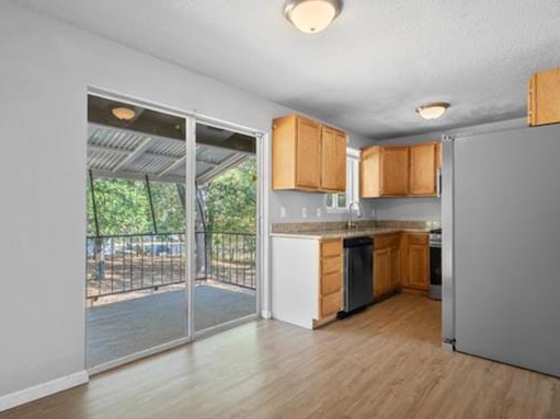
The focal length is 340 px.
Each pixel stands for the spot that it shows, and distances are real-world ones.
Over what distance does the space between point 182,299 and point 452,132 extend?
4.93 metres

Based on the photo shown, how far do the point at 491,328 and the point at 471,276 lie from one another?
1.40 feet

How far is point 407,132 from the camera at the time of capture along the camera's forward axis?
5.88m

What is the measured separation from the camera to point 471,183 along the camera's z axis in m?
2.99

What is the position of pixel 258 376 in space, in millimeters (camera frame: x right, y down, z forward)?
(-166, 1222, 2502)

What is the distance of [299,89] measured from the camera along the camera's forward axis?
3.70 meters

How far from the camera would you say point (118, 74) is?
2.58 metres

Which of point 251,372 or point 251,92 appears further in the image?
point 251,92

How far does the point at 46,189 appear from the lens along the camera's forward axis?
219 centimetres

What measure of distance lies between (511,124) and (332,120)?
8.59ft

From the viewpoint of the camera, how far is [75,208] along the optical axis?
2.34 meters

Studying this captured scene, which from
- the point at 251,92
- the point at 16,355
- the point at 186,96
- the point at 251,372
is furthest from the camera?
the point at 251,92

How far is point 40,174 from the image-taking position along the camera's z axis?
2.16m

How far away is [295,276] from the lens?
380 centimetres

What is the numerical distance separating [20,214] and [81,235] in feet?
1.35

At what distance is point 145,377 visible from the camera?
2.45m

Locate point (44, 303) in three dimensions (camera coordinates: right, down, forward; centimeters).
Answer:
(-157, 63, 218)

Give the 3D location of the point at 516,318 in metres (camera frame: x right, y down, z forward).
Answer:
(1.83, 0.85, 2.79)

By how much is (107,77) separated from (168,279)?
195 centimetres

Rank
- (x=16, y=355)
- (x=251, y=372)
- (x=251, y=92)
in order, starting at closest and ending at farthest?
(x=16, y=355) < (x=251, y=372) < (x=251, y=92)

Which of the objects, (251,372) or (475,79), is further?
(475,79)

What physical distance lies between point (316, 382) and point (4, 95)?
280 cm

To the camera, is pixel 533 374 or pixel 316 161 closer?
pixel 533 374
